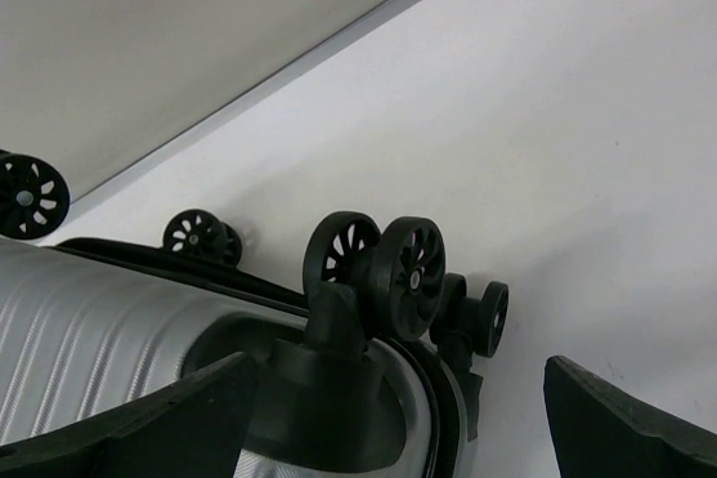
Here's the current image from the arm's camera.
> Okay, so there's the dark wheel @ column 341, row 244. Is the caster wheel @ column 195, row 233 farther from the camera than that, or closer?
farther
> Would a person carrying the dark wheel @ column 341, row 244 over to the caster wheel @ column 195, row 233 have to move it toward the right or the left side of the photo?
left
